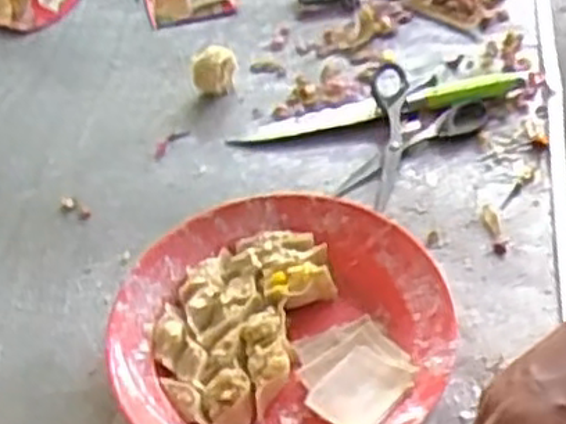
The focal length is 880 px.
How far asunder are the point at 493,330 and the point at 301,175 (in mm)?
188

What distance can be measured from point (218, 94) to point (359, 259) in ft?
0.695

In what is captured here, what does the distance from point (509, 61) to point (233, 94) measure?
23.0 cm

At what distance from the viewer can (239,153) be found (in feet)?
2.219

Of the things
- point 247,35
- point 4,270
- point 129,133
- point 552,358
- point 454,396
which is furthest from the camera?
point 247,35

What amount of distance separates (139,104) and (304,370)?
28.0 centimetres

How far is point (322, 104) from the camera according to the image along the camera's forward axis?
714 mm

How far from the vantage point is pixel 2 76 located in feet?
2.443

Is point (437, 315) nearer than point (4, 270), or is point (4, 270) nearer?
point (437, 315)

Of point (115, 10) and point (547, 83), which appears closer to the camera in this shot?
point (547, 83)

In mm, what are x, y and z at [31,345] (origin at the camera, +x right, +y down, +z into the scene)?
(-163, 87, 577)

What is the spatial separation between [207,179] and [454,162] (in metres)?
0.188

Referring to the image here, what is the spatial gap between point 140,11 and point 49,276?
0.288 meters

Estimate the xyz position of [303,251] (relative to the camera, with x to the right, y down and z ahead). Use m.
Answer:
(0.014, 0.027, 0.588)

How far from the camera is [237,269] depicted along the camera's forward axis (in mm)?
585

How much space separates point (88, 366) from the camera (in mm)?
566

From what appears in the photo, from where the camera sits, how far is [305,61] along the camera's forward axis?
29.44 inches

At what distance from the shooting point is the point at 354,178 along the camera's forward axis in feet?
2.167

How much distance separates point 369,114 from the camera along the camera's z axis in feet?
2.302

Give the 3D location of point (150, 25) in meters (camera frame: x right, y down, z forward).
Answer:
(-0.115, -0.163, 0.784)

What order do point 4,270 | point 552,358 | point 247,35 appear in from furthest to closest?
point 247,35 → point 4,270 → point 552,358

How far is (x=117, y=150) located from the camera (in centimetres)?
68.4

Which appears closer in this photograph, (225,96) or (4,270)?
(4,270)
